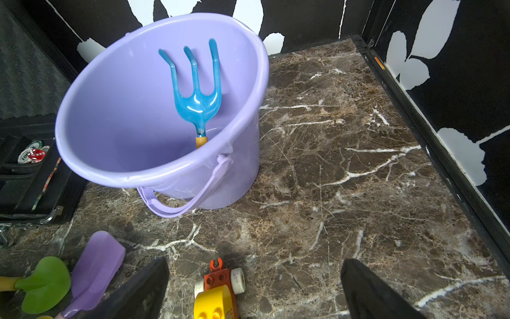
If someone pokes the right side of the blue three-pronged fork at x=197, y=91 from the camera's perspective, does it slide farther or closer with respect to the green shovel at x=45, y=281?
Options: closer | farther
closer
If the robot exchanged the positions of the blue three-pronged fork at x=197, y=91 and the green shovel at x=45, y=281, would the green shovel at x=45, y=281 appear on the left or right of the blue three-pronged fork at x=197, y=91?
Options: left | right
right
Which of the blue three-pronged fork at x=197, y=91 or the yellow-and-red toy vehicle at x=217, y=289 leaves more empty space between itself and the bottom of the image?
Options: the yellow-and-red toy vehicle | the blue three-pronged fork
the blue three-pronged fork
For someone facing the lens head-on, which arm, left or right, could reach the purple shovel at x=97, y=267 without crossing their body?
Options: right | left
right
